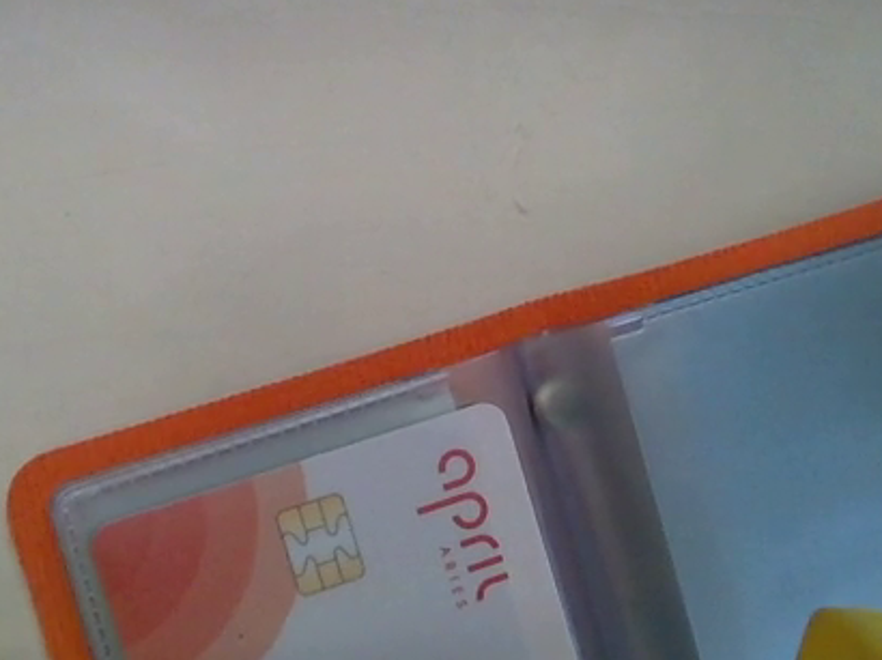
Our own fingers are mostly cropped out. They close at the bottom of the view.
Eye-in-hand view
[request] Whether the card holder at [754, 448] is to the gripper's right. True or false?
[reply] True.
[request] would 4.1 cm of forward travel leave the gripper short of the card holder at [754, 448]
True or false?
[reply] False.
